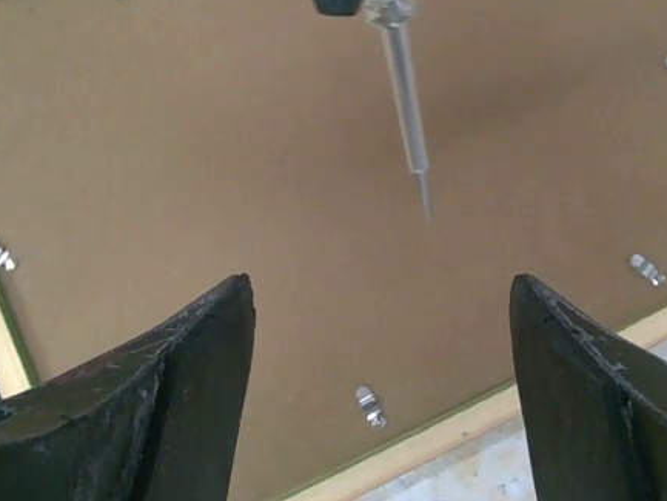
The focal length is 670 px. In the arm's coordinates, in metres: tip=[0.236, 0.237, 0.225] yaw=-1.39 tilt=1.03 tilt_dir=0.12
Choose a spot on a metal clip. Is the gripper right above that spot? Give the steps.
Metal clip: pixel (368, 404)
Going straight down, the gripper lands at: (349, 296)
Error right in the image ≈ 0.011 m
Error up in the image ≈ -0.055 m
Image right, in the arm's axes = (cos(yaw), sin(yaw)) = (cos(-1.39), sin(-1.39)) = (0.180, -0.984)
Image up, in the arm's axes = (-sin(yaw), cos(yaw)) = (0.984, 0.180)
Move = error right × image right + error up × image up = 0.011 × (0.180, -0.984) + (-0.055) × (0.984, 0.180) = (-0.052, -0.021) m
Target = tip + move = (0.236, 0.237) + (-0.052, -0.021) = (0.184, 0.216) m
Distance to move = √((-0.052)² + (-0.021)²) = 0.056 m
Lined up (within 0.02 m)? 0.056 ≥ 0.02, so no
